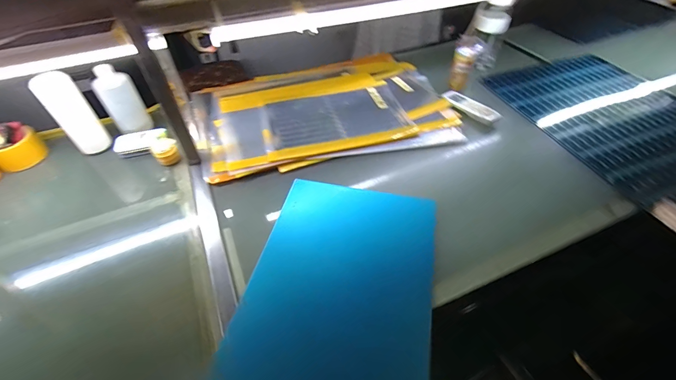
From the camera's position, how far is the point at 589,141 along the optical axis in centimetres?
75.9

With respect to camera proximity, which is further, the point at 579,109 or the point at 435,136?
the point at 579,109

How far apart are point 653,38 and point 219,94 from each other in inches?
67.68

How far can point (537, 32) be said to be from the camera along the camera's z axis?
1.217 metres

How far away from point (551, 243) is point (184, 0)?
30.27 inches

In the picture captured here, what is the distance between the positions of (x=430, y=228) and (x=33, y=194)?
833 millimetres

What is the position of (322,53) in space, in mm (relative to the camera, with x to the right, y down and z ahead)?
(-88, -775, 1843)

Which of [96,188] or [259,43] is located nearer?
[96,188]

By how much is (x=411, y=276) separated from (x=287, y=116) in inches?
19.61

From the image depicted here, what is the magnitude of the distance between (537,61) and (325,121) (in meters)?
0.705

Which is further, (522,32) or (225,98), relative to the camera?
(522,32)

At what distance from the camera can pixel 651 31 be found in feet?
4.331

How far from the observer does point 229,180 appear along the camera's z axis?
687 mm

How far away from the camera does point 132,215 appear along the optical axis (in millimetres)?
638

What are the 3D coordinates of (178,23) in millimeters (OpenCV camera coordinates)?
(-270, -281, 548)

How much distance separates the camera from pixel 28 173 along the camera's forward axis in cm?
69.8

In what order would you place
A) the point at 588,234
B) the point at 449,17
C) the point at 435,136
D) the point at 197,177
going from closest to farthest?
the point at 588,234
the point at 197,177
the point at 435,136
the point at 449,17

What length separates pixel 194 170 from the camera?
28.10 inches

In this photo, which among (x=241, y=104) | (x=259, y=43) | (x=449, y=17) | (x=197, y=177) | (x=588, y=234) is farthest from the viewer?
(x=449, y=17)

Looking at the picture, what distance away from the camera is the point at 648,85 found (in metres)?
1.396

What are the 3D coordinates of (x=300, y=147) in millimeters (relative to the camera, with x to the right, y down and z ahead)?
(-85, -95, 732)

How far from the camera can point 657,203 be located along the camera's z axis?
0.629 meters

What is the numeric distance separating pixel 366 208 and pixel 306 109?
344mm
